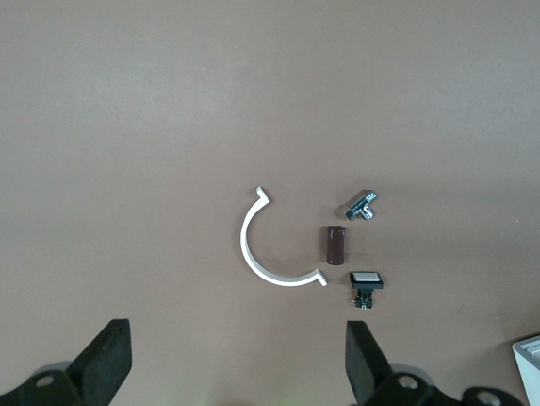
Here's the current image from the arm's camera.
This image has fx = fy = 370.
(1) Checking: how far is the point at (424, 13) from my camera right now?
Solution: It's about 555 millimeters away.
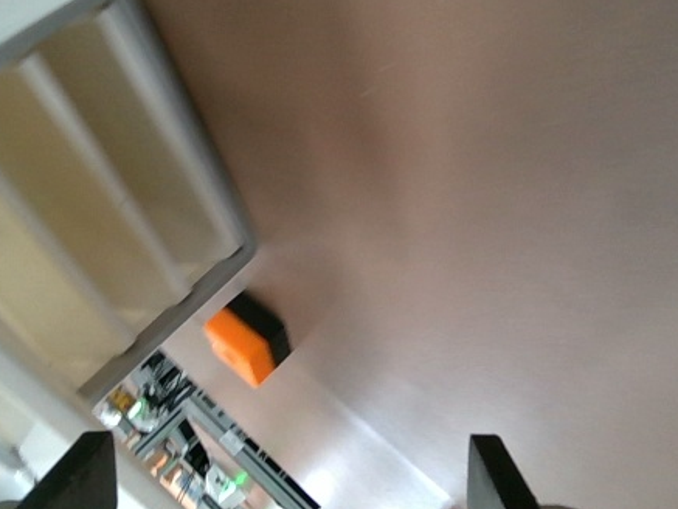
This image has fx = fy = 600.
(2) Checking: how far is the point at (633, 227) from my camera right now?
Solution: It's about 266 millimeters away.
